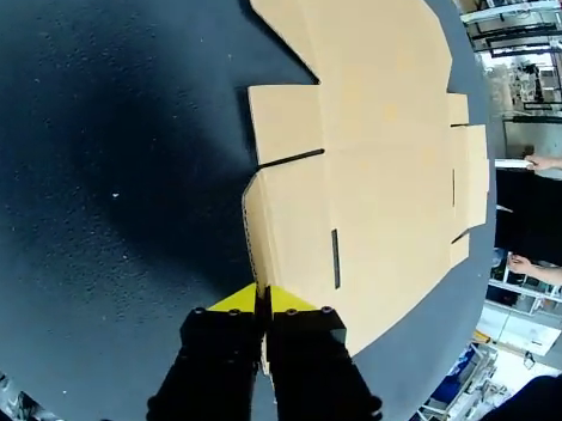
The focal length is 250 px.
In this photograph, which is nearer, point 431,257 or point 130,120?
point 130,120

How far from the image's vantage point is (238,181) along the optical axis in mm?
116

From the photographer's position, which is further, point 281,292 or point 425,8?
point 425,8

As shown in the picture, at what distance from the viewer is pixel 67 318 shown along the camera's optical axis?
82 millimetres

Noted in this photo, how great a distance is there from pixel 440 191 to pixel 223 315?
226 mm

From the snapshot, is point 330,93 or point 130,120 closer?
point 130,120

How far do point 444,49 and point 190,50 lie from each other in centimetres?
28.7

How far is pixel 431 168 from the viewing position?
0.20m

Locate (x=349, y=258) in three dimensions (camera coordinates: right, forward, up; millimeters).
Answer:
(44, 157, -31)

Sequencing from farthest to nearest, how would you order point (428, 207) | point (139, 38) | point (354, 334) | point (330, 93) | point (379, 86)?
1. point (428, 207)
2. point (354, 334)
3. point (379, 86)
4. point (330, 93)
5. point (139, 38)

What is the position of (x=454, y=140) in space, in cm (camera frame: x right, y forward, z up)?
(19.1, 21.9, 7.2)

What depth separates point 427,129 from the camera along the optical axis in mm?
187

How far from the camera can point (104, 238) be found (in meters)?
0.09

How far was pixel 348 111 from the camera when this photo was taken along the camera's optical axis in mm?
138

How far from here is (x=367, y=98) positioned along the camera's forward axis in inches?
5.70

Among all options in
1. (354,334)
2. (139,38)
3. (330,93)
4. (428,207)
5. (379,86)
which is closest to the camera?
(139,38)

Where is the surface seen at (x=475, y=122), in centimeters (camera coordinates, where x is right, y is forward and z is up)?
(29.4, 27.8, 12.3)

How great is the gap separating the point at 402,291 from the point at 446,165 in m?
0.13

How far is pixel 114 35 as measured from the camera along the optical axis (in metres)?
0.07

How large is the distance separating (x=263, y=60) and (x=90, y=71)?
0.278 ft

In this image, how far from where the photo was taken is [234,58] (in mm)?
104

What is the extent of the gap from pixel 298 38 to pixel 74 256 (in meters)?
0.16

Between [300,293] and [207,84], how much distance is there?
0.399ft
